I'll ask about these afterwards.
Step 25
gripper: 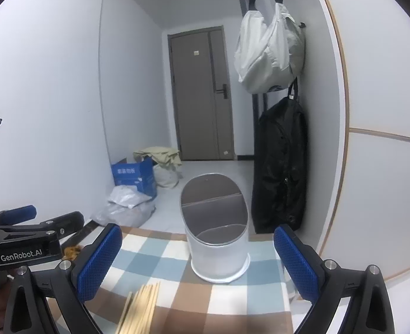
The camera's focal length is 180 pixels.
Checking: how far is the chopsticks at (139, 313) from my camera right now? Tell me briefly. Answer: Depth: 0.22 meters.
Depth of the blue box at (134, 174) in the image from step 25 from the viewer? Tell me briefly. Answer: Roughly 1.38 meters.
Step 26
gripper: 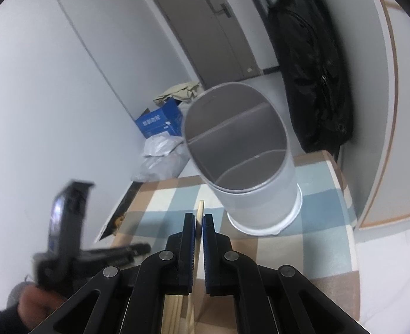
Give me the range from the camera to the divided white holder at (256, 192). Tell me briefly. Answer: About 0.17 meters.
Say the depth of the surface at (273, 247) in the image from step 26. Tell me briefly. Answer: Around 0.21 meters.
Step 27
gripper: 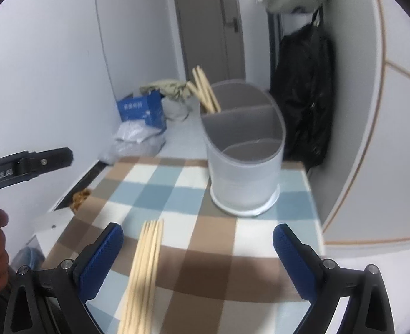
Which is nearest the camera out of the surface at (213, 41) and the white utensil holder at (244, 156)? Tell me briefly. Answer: The white utensil holder at (244, 156) sits closer.
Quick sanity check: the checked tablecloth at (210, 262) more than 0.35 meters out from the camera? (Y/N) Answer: N
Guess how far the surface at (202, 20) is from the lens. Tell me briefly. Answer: Somewhere near 1.84 meters.
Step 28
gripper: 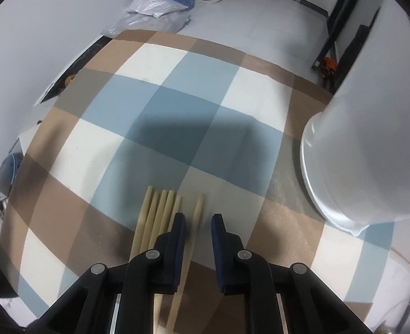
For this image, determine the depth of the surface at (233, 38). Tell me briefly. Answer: The surface at (233, 38) sits about 0.81 meters away.
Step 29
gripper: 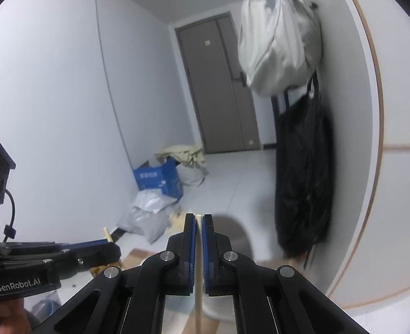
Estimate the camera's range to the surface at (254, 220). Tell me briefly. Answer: Roughly 1.14 meters from the viewpoint.
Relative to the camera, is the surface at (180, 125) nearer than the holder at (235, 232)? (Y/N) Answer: N
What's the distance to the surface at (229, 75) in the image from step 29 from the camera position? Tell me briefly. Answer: I'd say 2.23 meters.
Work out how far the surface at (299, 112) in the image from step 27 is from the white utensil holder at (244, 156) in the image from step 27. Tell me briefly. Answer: Looks like 0.30 meters.
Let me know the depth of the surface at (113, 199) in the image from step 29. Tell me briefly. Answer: I'd estimate 1.23 meters.
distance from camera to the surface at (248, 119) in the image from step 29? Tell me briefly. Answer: The depth is 2.40 meters.
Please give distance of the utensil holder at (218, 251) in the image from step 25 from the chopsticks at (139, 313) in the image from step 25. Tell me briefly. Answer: 0.18 meters
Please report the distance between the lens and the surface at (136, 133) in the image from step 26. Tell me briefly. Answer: About 1.38 meters from the camera.
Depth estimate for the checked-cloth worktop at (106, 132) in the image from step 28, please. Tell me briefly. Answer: I'd estimate 0.14 meters.
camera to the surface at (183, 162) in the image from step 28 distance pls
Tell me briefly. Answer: Close to 0.14 meters.
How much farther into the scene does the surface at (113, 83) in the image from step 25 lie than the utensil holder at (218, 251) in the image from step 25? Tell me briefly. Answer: About 1.11 meters further away.
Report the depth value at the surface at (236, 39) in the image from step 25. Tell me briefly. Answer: I'd estimate 2.09 meters.
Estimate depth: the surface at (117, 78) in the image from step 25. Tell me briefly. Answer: Roughly 1.41 meters.
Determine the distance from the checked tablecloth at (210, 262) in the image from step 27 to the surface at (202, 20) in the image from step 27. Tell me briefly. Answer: Around 2.65 meters.
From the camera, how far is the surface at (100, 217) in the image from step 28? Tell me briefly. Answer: It's about 0.12 meters away.
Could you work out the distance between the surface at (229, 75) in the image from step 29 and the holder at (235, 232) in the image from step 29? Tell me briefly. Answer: ~2.39 meters
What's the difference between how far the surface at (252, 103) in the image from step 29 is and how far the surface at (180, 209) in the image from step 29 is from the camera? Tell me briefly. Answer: Something like 0.87 meters.
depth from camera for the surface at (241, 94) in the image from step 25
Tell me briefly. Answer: Roughly 2.35 meters.
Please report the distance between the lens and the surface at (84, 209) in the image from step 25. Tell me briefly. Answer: It's 1.07 meters away.
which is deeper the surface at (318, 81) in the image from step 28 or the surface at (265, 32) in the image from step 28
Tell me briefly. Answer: It's the surface at (265, 32) in the image from step 28.
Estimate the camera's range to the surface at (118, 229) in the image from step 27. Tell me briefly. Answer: Estimated at 0.09 meters.
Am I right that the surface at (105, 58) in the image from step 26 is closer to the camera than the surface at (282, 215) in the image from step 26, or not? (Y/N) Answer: N
